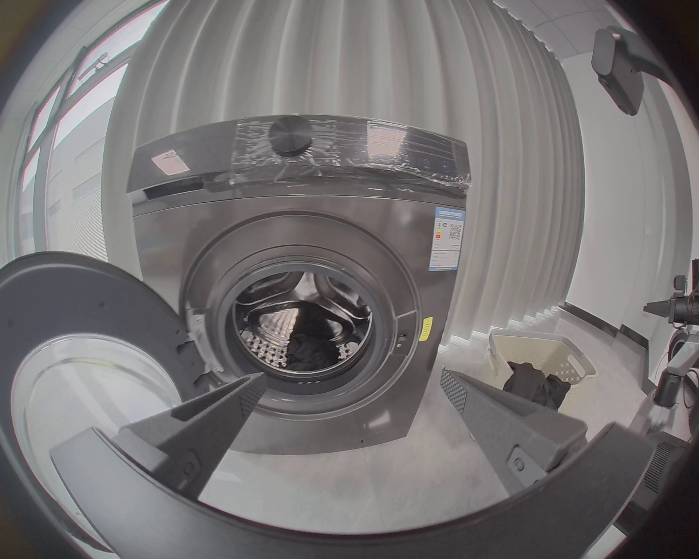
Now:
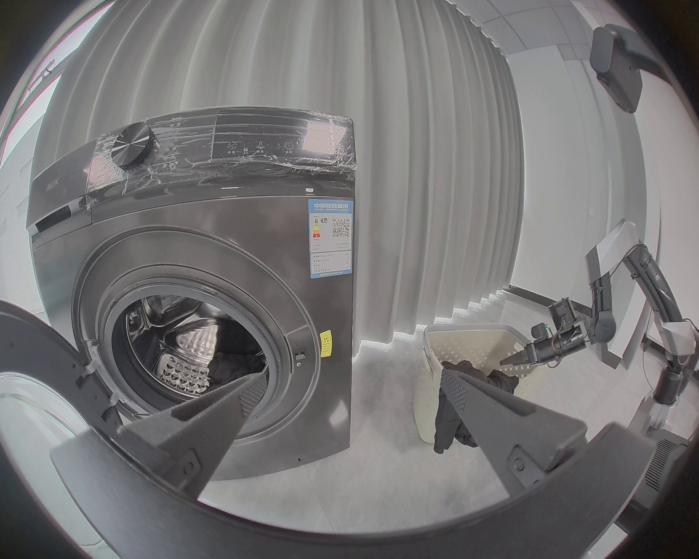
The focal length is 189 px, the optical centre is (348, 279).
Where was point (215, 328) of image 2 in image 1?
[296, 311]
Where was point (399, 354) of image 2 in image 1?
[455, 357]
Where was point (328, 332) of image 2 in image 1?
[430, 318]
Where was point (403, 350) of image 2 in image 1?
[458, 354]
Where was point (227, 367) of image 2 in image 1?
[309, 347]
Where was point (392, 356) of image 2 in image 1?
[448, 358]
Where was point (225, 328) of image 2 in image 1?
[306, 312]
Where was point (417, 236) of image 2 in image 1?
[484, 243]
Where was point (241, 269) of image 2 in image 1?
[377, 257]
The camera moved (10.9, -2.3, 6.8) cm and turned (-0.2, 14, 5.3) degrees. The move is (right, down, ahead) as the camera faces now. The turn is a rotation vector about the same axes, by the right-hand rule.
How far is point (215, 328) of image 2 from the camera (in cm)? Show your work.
In image 1: (296, 311)
Lens distortion: too large to triangulate
Depth by eye ~ 50.0 cm
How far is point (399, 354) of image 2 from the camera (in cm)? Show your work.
In image 1: (455, 357)
Lens distortion: too large to triangulate
Depth by eye ~ 95.6 cm
